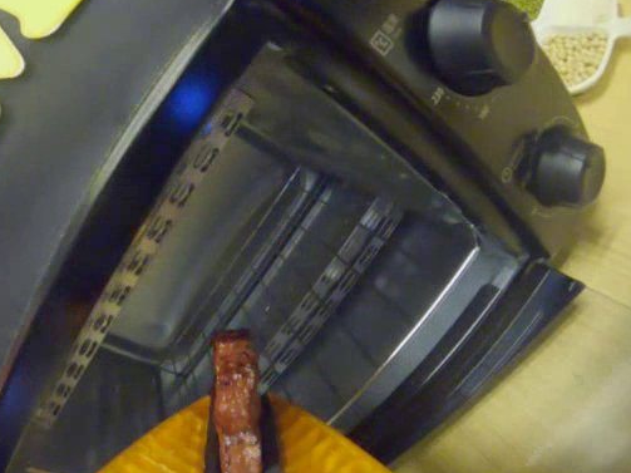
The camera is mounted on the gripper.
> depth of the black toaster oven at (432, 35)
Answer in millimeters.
103 millimeters
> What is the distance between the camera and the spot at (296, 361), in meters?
0.234 meters
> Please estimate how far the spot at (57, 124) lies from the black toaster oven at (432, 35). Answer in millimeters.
464 millimeters
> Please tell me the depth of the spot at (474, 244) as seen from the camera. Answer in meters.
0.191 meters
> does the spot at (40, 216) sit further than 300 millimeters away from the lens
yes
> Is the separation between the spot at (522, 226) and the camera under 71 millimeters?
no
